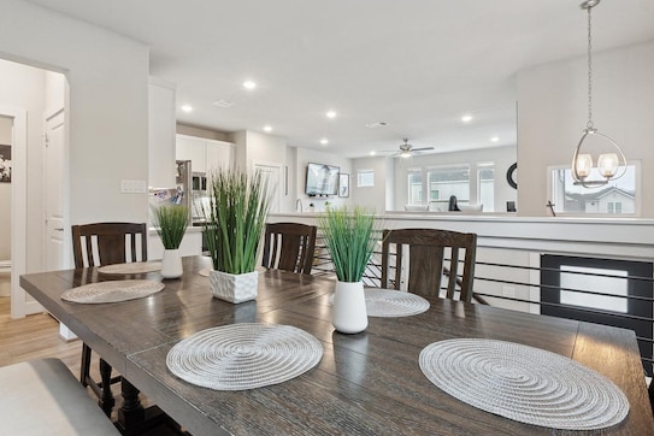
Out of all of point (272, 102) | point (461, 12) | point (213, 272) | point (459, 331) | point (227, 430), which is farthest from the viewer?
point (272, 102)

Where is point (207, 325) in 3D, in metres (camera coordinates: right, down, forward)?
(-0.34, 0.30, 0.96)

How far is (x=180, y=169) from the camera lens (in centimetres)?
476

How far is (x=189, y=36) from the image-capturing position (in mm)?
3094

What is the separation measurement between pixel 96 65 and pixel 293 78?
77.7 inches

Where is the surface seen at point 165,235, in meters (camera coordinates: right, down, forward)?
(-0.75, 0.08, 1.60)

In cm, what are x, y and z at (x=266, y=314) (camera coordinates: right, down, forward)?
(-19, 30, 108)

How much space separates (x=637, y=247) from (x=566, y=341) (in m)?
1.20

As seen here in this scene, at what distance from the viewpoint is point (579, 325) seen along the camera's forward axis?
1.03 meters

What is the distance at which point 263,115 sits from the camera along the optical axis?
18.1 feet

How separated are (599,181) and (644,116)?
2.29 feet

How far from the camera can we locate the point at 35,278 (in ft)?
5.01

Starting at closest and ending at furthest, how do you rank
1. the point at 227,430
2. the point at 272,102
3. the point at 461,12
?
the point at 227,430 → the point at 461,12 → the point at 272,102

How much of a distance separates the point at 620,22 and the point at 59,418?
428cm

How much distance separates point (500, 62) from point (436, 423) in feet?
13.2

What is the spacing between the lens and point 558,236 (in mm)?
1969

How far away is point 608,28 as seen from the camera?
3103mm

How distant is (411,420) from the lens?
54 cm

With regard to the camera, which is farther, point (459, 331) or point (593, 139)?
point (593, 139)

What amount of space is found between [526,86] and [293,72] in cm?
249

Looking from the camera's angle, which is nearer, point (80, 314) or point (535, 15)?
point (80, 314)

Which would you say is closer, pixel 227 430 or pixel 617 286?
pixel 227 430

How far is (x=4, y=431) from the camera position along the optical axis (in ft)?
2.79
